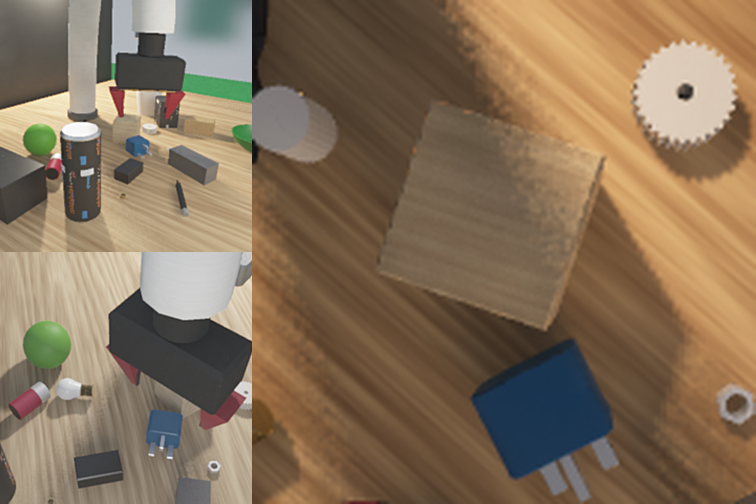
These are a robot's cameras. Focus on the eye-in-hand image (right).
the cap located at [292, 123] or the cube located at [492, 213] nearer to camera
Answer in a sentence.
The cube is nearer the lens.
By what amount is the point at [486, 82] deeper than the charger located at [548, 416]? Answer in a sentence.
It's 3.9cm deeper.
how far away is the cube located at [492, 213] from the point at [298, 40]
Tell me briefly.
12.9cm
